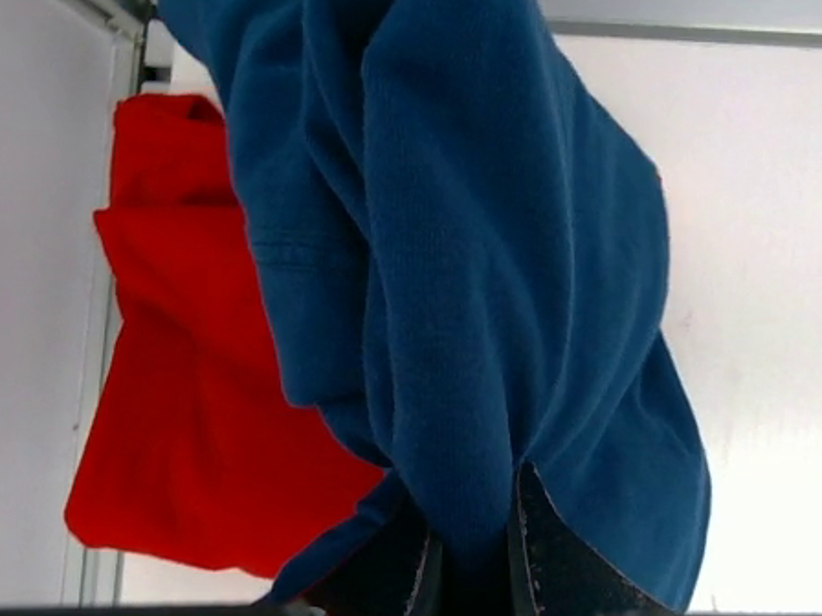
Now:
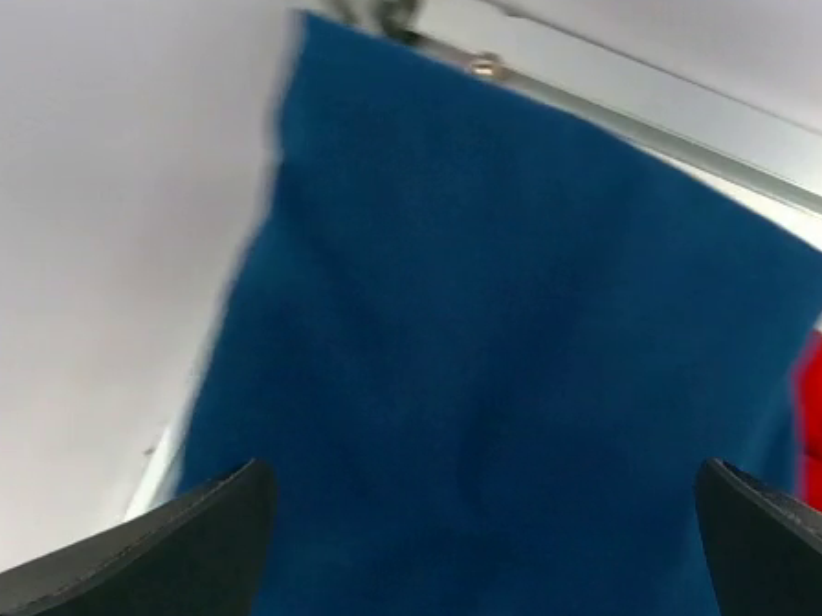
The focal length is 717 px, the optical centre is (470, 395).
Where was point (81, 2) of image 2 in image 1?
out of view
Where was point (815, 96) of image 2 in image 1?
out of view
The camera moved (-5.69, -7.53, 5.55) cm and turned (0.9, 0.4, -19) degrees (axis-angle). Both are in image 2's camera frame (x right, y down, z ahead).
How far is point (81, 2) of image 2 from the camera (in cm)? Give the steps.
Match in image 1: out of view, so can't triangulate
Depth ≈ 18.8 cm
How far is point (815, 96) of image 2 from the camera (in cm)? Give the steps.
Match in image 1: out of view, so can't triangulate
Depth ≈ 24.1 cm
